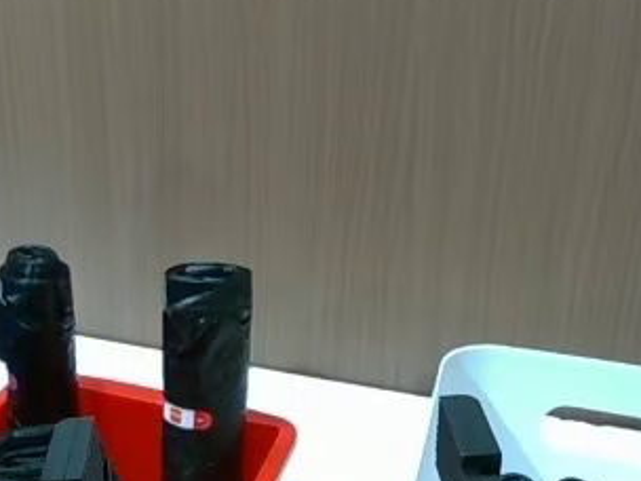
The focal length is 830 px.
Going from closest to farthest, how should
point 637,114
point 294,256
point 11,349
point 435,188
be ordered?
point 11,349 < point 637,114 < point 435,188 < point 294,256

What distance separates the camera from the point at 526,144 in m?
0.554

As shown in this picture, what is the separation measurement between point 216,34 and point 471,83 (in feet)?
0.583

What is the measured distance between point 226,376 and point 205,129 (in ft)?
0.752

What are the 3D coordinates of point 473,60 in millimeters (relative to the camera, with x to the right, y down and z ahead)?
(99, -117, 541)

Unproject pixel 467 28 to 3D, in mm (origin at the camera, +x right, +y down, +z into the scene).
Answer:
(94, -137, 533)

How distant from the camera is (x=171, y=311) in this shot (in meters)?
0.414

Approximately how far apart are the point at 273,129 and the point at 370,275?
5.02 inches

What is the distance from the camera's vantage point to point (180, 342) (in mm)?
418

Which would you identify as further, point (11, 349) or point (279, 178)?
point (279, 178)

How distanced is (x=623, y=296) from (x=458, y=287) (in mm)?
108

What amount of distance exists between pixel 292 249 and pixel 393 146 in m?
0.111

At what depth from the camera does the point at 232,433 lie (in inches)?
17.42

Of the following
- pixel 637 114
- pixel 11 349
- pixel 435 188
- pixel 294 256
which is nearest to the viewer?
pixel 11 349

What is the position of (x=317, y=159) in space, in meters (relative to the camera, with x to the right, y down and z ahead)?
(-0.003, -0.058, 0.589)

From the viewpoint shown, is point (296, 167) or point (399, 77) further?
point (296, 167)

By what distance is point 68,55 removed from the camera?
0.600 metres

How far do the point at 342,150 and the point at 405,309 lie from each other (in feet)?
0.416

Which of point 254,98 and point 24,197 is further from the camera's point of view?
point 24,197

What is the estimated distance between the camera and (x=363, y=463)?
56.3 centimetres

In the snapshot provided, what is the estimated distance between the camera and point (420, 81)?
1.814 feet

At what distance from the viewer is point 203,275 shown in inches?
16.88

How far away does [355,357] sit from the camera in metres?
0.644
